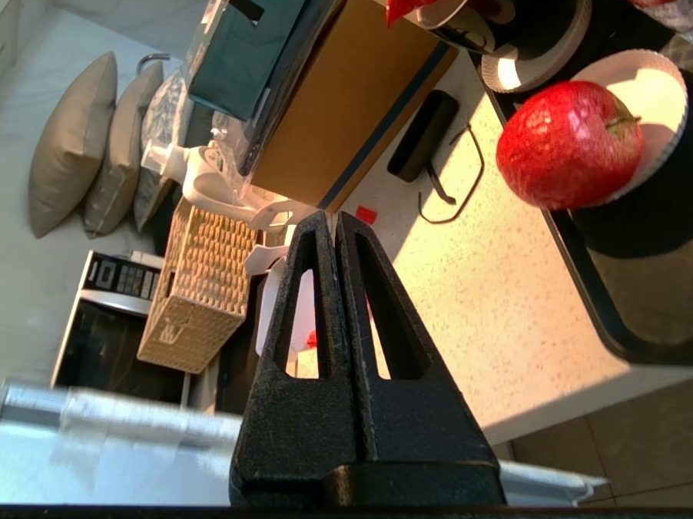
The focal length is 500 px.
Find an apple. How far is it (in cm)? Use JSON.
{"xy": [570, 145], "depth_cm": 28.9}
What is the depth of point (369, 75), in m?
0.567
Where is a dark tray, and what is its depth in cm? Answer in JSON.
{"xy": [673, 249], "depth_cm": 28.4}
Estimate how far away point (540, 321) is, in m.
0.366
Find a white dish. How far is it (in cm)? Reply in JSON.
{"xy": [638, 74], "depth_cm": 32.7}
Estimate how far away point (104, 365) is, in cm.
101.5
